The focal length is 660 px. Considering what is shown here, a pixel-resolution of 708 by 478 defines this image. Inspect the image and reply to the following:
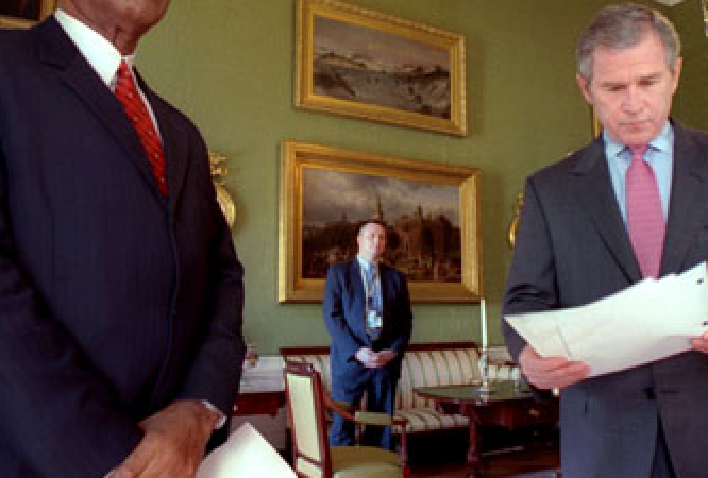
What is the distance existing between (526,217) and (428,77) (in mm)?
5532

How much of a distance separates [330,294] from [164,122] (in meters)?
4.02

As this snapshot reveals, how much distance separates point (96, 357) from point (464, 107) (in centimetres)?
639

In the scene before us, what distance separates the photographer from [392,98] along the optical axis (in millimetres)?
6589

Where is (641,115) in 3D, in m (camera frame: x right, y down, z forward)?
(0.61, -0.26, 1.38)

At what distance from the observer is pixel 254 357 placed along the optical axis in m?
5.34

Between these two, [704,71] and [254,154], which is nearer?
[254,154]

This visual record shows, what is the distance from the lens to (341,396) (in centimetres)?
510

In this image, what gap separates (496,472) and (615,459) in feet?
15.6

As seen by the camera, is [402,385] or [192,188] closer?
[192,188]

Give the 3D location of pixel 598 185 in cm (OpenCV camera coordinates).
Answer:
(54, -12, 144)

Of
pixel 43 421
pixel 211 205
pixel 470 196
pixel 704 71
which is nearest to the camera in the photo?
pixel 43 421

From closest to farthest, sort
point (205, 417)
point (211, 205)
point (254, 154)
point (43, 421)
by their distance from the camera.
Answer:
1. point (43, 421)
2. point (205, 417)
3. point (211, 205)
4. point (254, 154)

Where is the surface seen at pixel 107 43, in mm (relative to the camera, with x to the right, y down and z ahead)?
(-441, -351, 1185)

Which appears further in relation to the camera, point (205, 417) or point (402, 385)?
point (402, 385)

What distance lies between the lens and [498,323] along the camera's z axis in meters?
6.97

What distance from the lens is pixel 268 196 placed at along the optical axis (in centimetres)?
587

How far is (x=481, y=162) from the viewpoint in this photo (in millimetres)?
7124

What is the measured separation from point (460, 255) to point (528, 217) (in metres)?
5.33

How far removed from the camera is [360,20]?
6434 millimetres

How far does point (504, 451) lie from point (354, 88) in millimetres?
3865

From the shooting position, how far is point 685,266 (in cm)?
132

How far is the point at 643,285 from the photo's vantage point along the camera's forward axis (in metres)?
1.04
